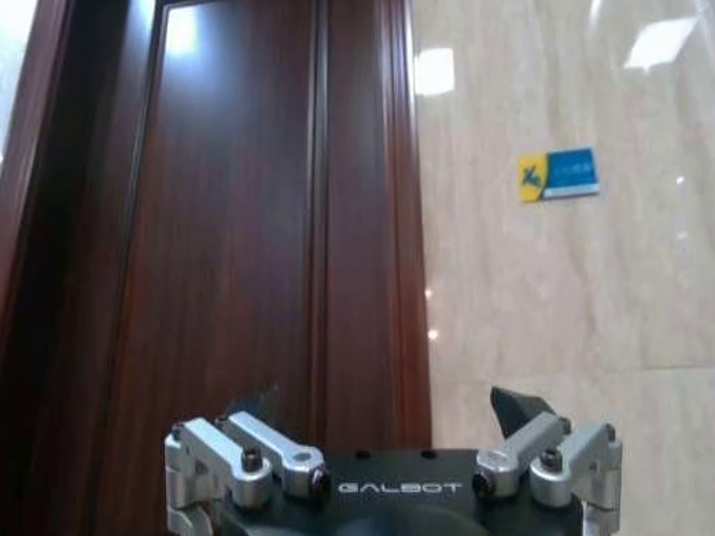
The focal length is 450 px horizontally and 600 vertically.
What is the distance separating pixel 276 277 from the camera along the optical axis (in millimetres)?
848

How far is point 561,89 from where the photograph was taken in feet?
2.367

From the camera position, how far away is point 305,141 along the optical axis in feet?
2.979

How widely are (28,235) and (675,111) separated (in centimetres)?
113.9

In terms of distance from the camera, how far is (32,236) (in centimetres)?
85.5

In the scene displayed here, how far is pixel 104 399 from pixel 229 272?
295 millimetres

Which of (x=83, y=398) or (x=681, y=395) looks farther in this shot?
(x=83, y=398)

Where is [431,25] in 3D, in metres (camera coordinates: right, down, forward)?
(0.136, -0.335, 0.808)

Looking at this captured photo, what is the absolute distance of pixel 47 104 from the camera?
0.909m

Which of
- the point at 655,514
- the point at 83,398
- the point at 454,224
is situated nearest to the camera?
the point at 655,514

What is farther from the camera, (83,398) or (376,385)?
(83,398)

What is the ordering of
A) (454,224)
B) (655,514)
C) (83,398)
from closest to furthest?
(655,514), (454,224), (83,398)

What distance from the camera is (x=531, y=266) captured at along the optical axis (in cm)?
66.3

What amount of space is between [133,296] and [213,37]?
476 mm

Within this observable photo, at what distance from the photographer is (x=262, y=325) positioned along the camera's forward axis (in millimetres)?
831

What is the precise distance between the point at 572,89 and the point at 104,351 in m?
0.926

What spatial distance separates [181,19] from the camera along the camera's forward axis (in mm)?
1054

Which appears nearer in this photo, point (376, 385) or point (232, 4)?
point (376, 385)

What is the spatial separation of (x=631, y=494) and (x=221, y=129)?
87.2cm

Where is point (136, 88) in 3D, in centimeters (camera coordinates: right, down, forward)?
(-51.4, -31.4, 103.0)

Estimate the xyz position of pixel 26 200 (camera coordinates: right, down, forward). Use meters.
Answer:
(-0.633, -0.097, 0.852)

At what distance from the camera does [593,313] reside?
0.629 m

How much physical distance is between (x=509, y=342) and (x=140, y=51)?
3.159 feet
